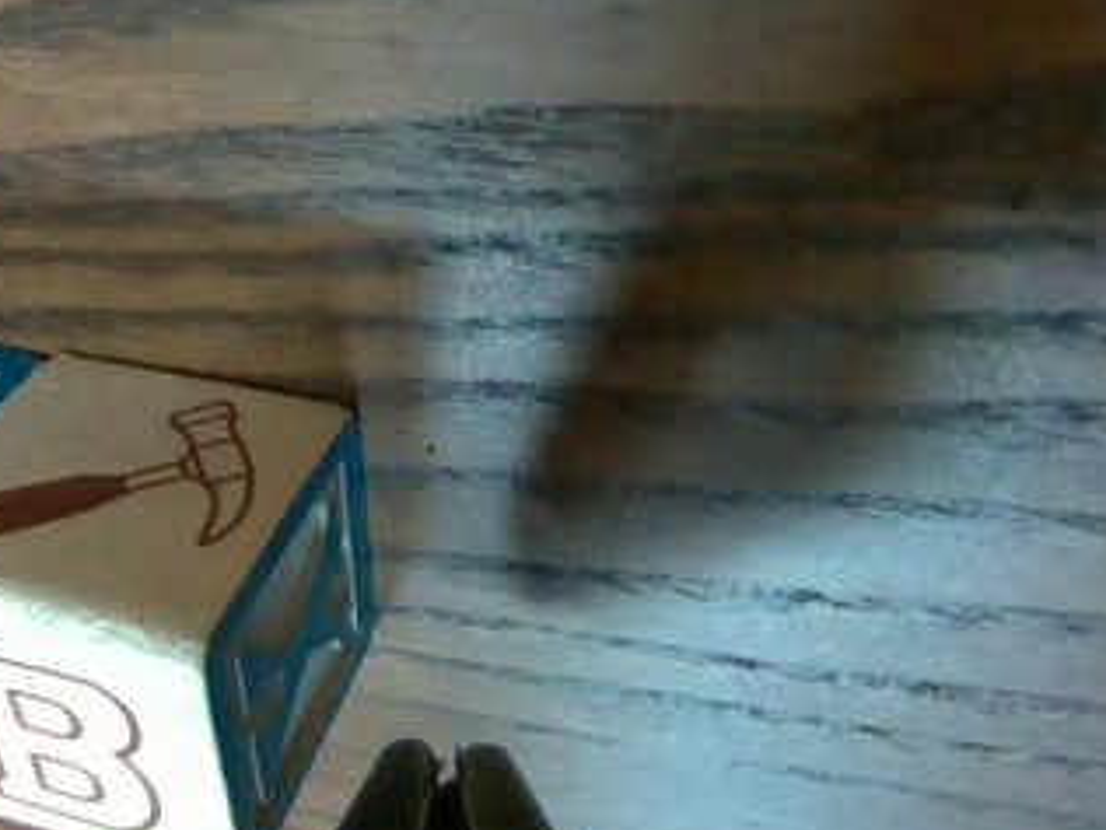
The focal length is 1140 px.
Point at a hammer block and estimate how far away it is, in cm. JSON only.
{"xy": [113, 586], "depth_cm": 8.2}
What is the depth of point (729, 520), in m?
0.09
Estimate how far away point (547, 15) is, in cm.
7.5
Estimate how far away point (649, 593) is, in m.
0.10
